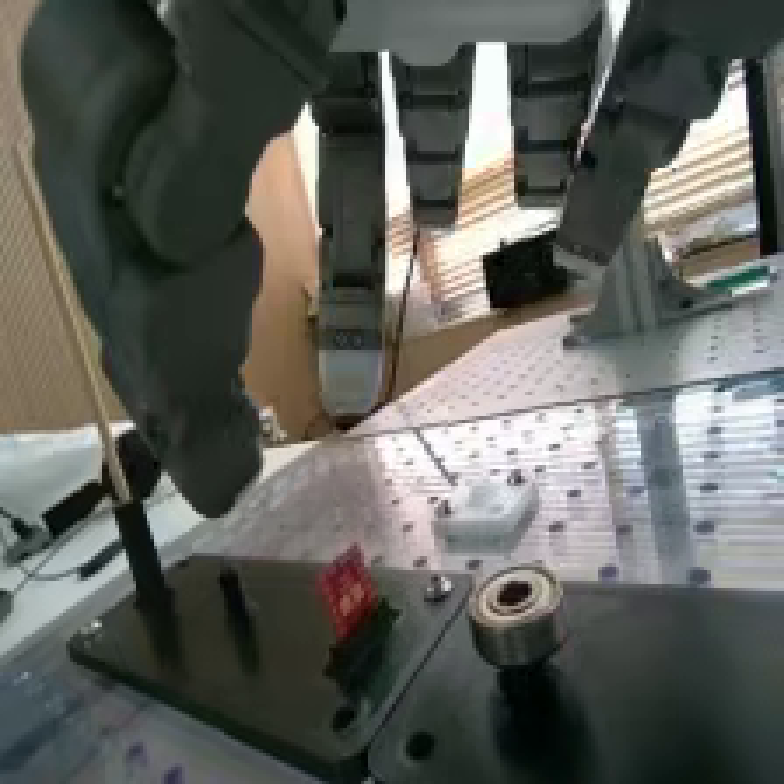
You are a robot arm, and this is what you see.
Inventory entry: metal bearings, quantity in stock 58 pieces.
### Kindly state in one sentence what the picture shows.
The picture shows a dark, multi-fingered robotic hand positioned above a perforated work surface on which black plates hold several small parts.

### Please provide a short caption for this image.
Robotic hand above an assembly workstation

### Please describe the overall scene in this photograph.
Dark robotic fingers hang down from the top of the view over a work surface dotted with holes. In the foreground, black plates carry a metal bearing, a small red board in a black holder and a thin wooden stick standing upright. A white fixture sits on the surface behind them, and bright light enters through slats in the background.

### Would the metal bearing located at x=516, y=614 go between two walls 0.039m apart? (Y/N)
Y

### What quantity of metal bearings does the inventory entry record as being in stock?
The inventory entry records 58 pieces in stock.

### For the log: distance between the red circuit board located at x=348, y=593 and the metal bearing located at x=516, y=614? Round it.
approximately 0.06m

